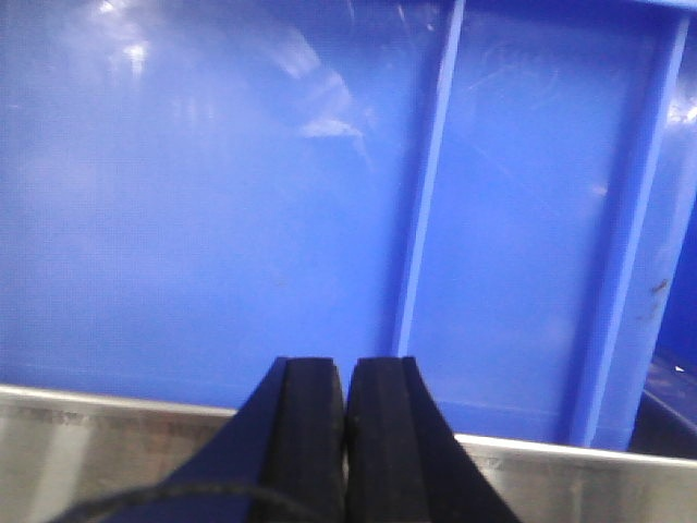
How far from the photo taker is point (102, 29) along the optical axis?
181mm

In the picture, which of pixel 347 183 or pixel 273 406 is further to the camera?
pixel 347 183

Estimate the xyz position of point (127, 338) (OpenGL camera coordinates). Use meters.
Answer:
(-0.080, -0.039, -0.207)

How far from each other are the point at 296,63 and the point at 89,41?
7.0 centimetres

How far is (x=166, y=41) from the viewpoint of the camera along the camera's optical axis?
18.1 cm

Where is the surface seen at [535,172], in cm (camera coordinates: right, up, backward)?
(6.9, 2.3, -18.7)

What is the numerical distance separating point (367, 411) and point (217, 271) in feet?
0.409

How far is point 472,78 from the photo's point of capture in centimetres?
18.0

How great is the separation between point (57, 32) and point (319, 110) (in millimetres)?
91

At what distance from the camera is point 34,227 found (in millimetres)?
199

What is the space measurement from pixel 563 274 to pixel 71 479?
0.642 feet

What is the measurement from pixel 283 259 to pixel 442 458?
0.129 m

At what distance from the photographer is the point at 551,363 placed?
0.665 feet

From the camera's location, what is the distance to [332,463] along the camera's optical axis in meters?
0.074

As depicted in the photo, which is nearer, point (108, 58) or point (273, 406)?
point (273, 406)

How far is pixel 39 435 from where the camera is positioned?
7.88 inches

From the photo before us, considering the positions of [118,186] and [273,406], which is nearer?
[273,406]

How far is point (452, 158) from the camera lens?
18.7cm

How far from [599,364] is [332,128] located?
0.128m

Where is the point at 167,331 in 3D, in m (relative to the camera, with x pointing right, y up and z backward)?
(-0.064, -0.036, -0.206)

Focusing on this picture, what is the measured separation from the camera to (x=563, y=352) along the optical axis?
7.95 inches
